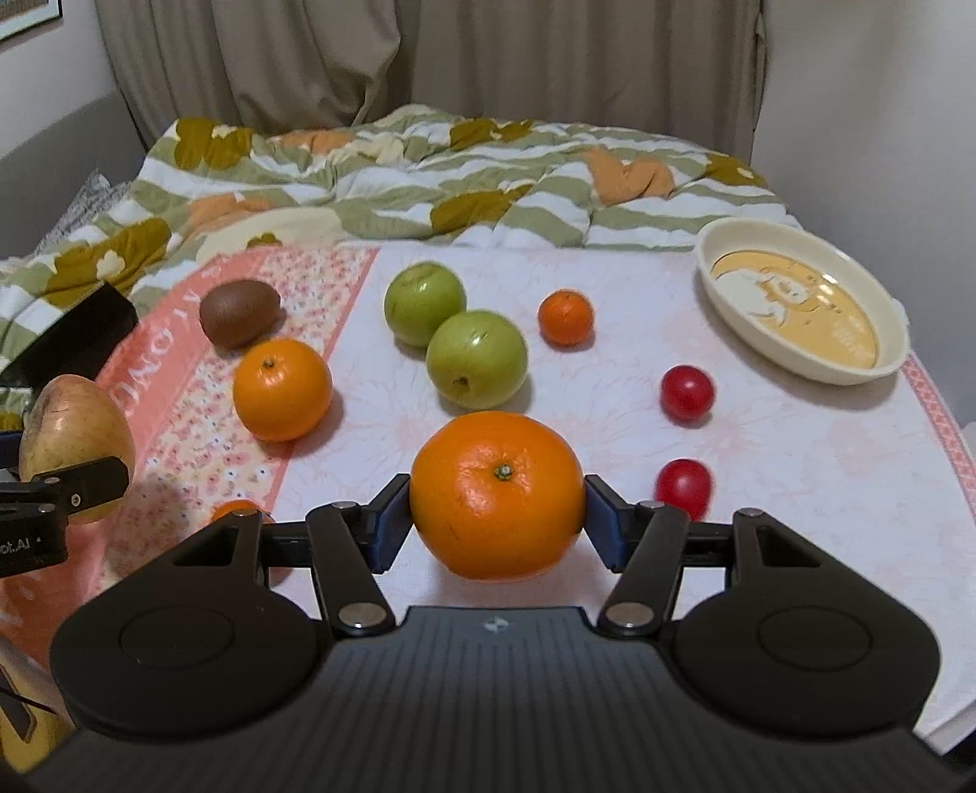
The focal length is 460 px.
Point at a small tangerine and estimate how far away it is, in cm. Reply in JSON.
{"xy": [566, 316], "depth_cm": 27.3}
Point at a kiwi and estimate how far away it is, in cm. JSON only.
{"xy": [240, 310], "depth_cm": 28.0}
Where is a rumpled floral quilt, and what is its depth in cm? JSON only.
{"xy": [366, 175], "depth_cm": 85.4}
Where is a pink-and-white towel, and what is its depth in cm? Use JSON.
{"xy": [792, 463], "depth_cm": 22.0}
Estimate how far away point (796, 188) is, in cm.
95.1
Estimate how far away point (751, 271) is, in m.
0.34
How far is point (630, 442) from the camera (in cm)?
23.7
